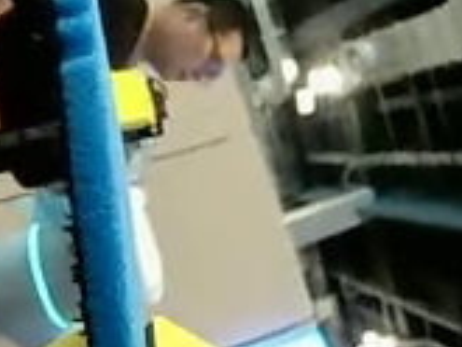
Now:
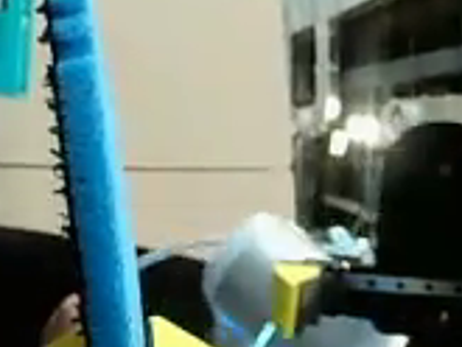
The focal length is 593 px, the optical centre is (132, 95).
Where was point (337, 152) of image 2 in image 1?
[306, 110]
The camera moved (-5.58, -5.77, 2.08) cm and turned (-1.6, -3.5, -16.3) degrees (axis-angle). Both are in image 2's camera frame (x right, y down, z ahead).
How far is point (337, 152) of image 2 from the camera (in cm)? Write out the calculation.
In image 1: (306, 110)
Lens distortion: too large to triangulate
Depth ~ 786.5 cm
